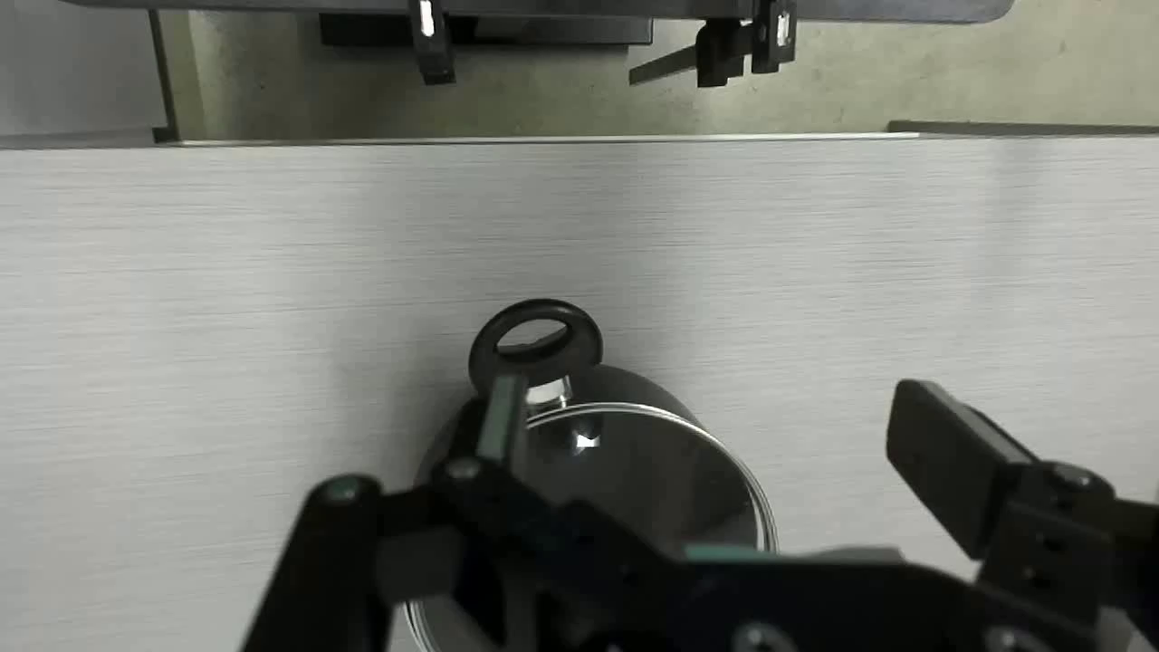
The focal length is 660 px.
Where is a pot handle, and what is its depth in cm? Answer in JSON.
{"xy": [565, 351], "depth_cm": 40.9}
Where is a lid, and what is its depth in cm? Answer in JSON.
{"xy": [617, 455], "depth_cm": 52.7}
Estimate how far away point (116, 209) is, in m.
0.44
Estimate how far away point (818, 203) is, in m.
0.53
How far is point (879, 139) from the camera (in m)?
0.52
